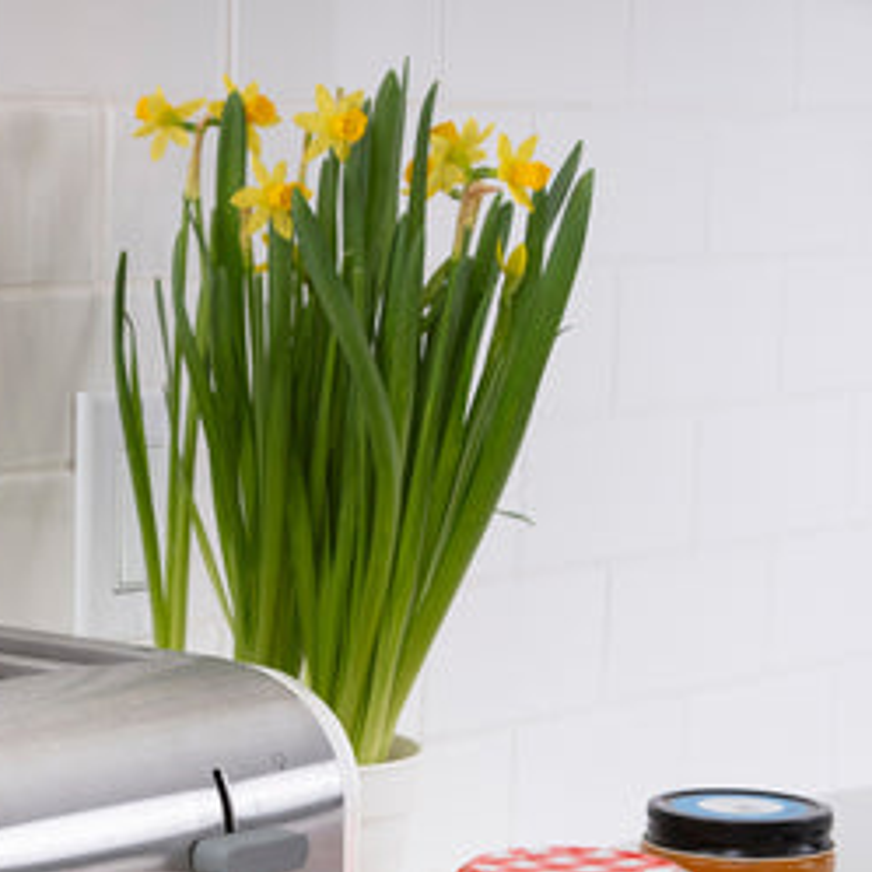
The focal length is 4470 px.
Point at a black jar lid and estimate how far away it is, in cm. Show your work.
Location: (737, 824)
Endpoints: (649, 817), (828, 828)
Size in the image = sqrt((828 - 649)**2 + (828 - 817)**2) = 179 px
Actual size ~ 6.8 cm
Depth = focal length * actual size / size in the image = 4470 * 6.8 / 179 = 169.8 cm
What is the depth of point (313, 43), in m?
2.02
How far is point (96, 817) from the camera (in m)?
1.51
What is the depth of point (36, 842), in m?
1.49
